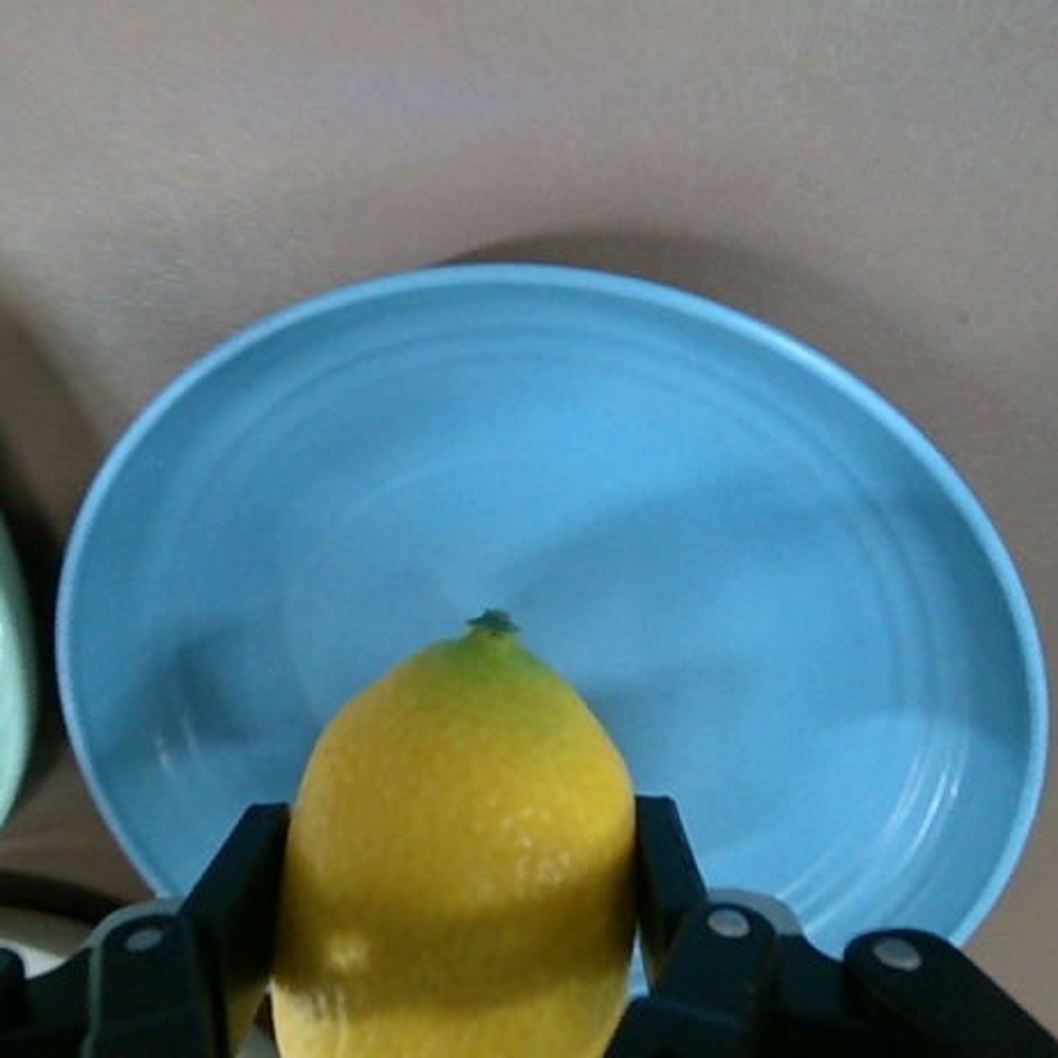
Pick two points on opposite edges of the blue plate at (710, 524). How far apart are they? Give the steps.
True span: about 18.5 cm
Opposite edges: (68, 555), (1035, 639)
Span in the image = sqrt((1035 - 68)^2 + (639 - 555)^2) = 971 px
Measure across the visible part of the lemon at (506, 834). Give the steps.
True span: about 5.1 cm
Opposite edges: (290, 834), (634, 834)
Span in the image = 634 - 290 = 344 px
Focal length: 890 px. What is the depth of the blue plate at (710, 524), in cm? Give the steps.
Distance = focal length * true span / span in the image = 890 * 18.5 / 971 = 17.0 cm
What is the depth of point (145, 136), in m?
0.17
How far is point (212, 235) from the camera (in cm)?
17.5
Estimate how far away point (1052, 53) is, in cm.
14.1
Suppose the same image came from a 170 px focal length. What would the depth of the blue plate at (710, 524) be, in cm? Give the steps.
Distance = focal length * true span / span in the image = 170 * 18.5 / 971 = 3.2 cm
